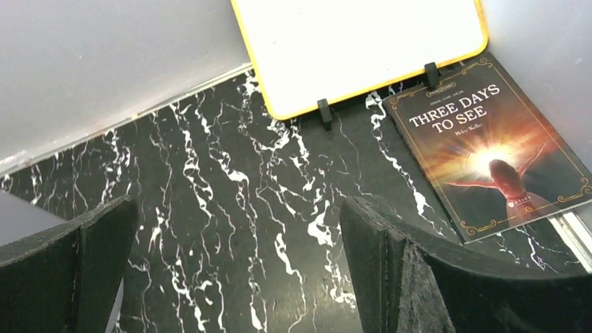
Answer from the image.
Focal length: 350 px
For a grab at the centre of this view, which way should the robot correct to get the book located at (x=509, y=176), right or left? right
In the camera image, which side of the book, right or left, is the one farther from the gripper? right
